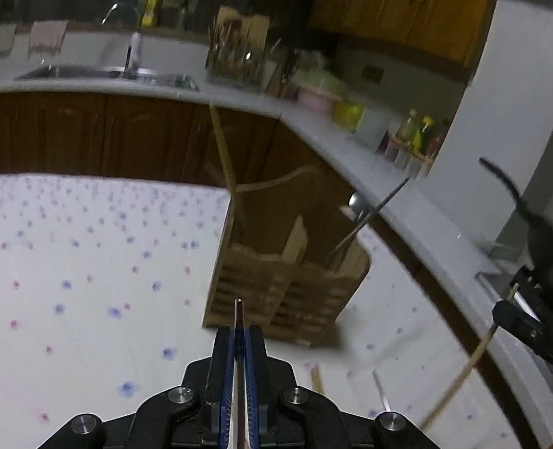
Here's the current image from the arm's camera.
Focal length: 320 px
how far away is pixel (59,337) from pixel (303,259)
(in cm) Leave out the unit.
Answer:
28.0
Checking: how far is pixel (39,57) from my camera right now (cm)? Leave out the unit.
Answer:
114.9
Estimate the distance from the camera to pixel (59,337). (in cm) Leave out the unit.
Answer:
24.6
What is the distance between the camera and pixel (13,60) (cm)? Leave out the unit.
Answer:
107.7
In this picture, how far from the camera is pixel (324,74) (cm)? Leave out the unit.
Answer:
163.8
Compute the depth of pixel (87,328) in camera coordinates. (in cm) Leave out the unit.
Answer:
26.9
Please report the distance between the lens and pixel (303,259). (in cm) Leave out the unit.
Answer:
35.8
